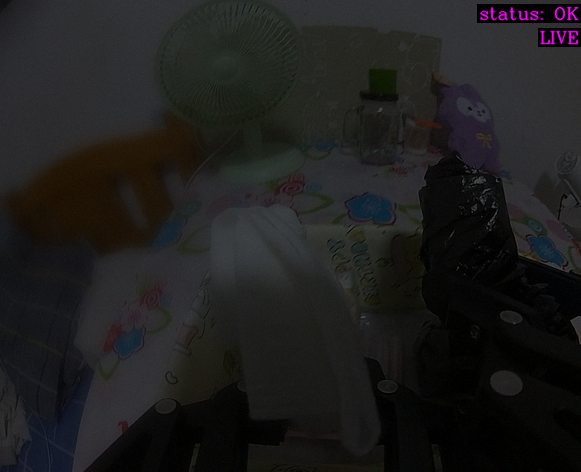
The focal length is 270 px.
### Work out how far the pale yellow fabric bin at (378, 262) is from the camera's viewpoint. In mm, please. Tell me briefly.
The pale yellow fabric bin at (378, 262) sits about 181 millimeters away.

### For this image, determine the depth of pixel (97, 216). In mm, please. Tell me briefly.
I'd estimate 676 millimeters.

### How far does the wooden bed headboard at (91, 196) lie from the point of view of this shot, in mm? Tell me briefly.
That's 633 millimeters.

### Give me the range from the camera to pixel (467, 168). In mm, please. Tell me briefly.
94 millimeters, roughly.

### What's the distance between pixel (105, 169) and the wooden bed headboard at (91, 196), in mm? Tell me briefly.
About 118 millimeters, straight-line.

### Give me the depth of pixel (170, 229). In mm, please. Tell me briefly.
The camera is 385 millimeters from pixel (170, 229).

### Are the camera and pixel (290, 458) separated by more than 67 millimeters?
Yes

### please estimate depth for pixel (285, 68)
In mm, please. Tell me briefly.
Looks like 330 millimeters.

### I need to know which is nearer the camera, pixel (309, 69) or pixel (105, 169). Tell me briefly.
Going with pixel (309, 69).

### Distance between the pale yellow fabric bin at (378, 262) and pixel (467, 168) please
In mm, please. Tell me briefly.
They're about 101 millimeters apart.

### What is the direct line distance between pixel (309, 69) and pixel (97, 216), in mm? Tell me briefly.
Around 717 millimeters, point to point.

